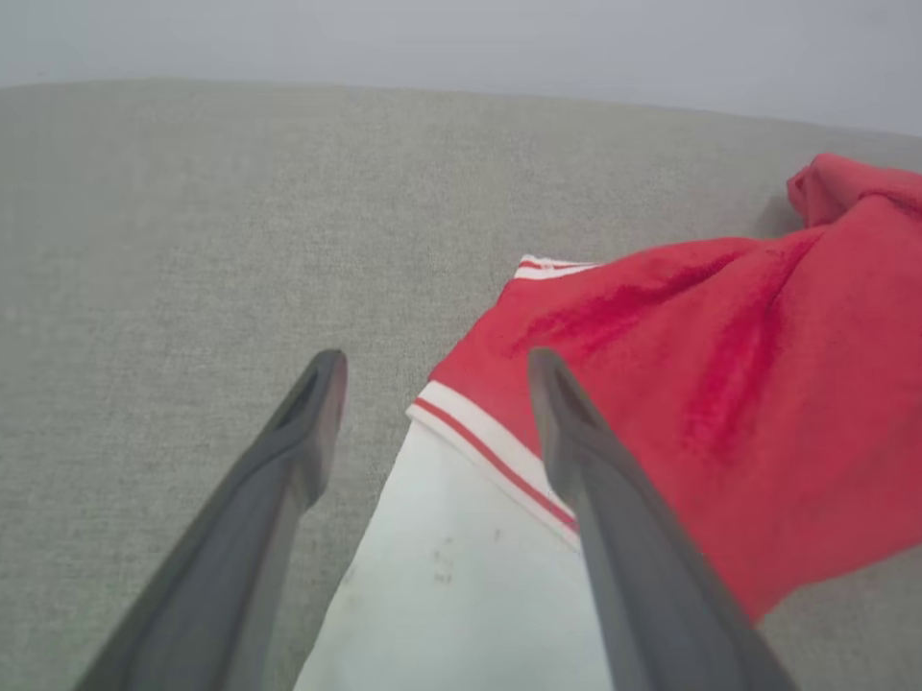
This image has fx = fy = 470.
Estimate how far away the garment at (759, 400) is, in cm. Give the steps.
True span ≈ 13.7 cm
Opposite edges: (705, 241), (821, 579)
Apparent span = sqrt((821 - 705)^2 + (579 - 241)^2) = 357 px
Distance = focal length * true span / apparent span = 470 * 13.7 / 357 = 18.0 cm
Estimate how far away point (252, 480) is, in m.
0.070
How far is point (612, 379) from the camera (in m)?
0.191
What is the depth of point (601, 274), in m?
0.213
